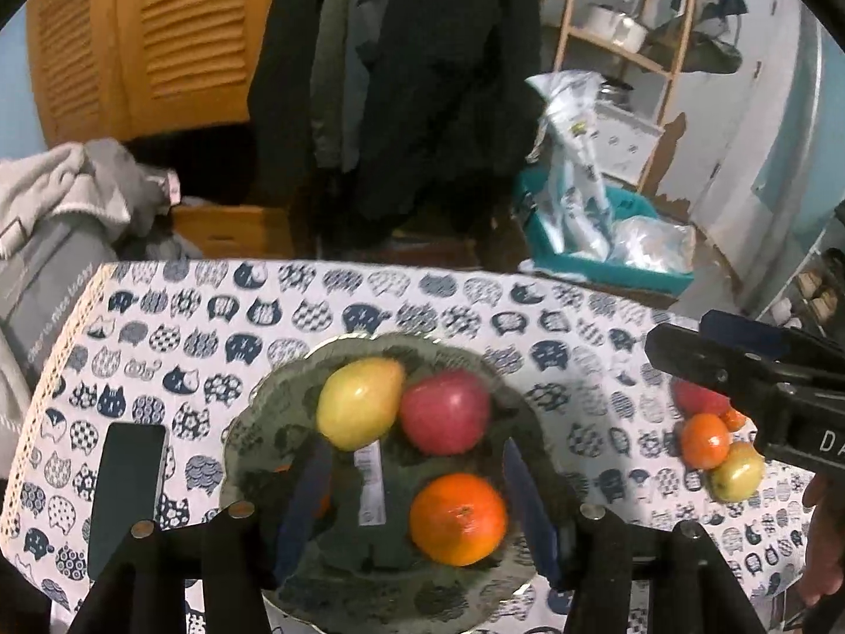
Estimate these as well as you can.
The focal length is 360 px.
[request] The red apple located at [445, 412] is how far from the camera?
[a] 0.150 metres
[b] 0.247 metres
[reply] b
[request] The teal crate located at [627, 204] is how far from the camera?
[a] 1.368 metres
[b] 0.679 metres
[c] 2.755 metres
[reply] b
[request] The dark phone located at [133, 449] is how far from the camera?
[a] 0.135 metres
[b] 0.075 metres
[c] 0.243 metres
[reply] c
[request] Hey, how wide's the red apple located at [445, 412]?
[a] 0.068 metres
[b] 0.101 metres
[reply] a
